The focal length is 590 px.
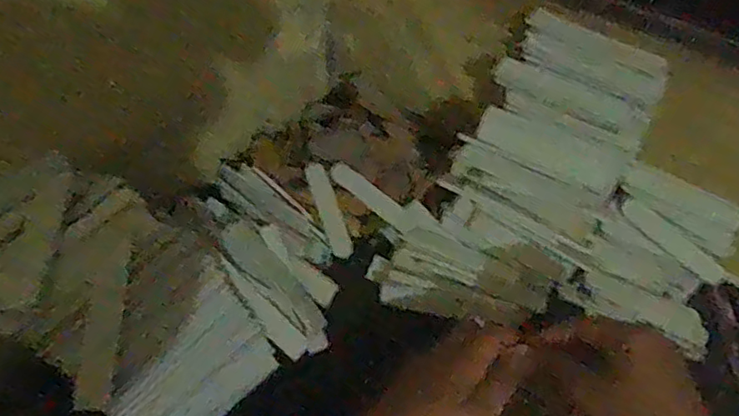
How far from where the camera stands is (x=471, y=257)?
491mm

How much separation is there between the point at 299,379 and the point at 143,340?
11.9cm

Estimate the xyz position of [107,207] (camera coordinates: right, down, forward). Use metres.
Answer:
(-0.166, -0.001, 0.375)

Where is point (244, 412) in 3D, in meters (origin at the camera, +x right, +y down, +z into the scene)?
(-0.089, 0.146, 0.424)

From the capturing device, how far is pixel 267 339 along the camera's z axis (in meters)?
0.443

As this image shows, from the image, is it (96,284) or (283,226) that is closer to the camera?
(96,284)

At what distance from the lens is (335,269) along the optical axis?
49.9 centimetres

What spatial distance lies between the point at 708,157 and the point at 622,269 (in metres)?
0.111

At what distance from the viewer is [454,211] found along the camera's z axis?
1.649 ft

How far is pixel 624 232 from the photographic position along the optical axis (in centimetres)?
49.0

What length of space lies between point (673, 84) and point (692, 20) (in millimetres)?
47

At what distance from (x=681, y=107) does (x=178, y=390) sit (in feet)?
1.407

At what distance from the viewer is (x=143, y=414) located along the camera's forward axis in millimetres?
386

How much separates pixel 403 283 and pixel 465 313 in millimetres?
56

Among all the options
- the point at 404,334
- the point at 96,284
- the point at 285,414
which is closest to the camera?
the point at 96,284

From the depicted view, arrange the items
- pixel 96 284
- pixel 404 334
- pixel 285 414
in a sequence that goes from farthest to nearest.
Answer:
pixel 404 334
pixel 285 414
pixel 96 284

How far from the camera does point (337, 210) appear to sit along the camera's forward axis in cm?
52.7

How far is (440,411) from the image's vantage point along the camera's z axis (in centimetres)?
43.8

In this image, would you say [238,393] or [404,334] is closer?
[238,393]

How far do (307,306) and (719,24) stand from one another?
0.370m

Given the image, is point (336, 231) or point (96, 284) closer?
point (96, 284)

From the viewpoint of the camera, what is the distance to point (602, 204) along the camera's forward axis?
0.495 meters

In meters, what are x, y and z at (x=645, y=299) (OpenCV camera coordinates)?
(0.225, 0.075, 0.485)
